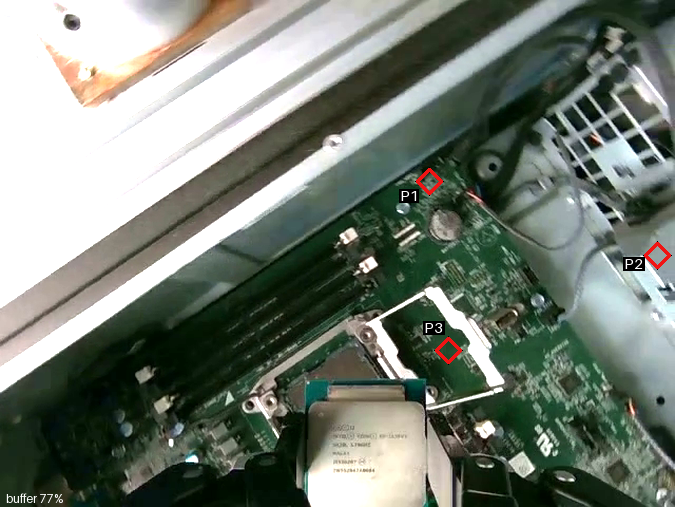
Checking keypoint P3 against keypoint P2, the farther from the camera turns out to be keypoint P3.
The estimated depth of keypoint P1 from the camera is 10.4 inches.
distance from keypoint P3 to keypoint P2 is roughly 4.7 inches
